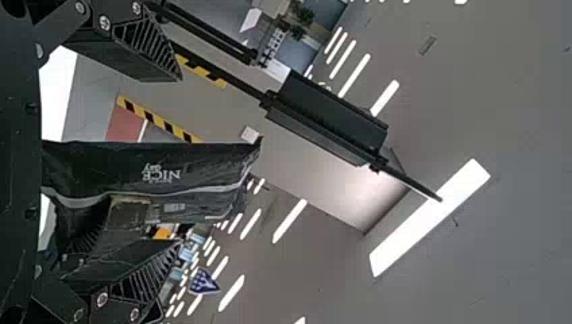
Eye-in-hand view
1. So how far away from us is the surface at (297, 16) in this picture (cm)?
Roughly 1024.5 centimeters.
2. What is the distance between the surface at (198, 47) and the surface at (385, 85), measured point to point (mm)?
Close to 3035 millimeters.
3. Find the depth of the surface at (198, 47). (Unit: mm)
Roughly 2320 millimeters.
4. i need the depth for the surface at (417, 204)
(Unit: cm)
That's 246.6 centimeters.
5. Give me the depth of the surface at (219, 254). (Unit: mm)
About 8682 millimeters from the camera.
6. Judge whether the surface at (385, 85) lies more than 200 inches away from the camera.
No.
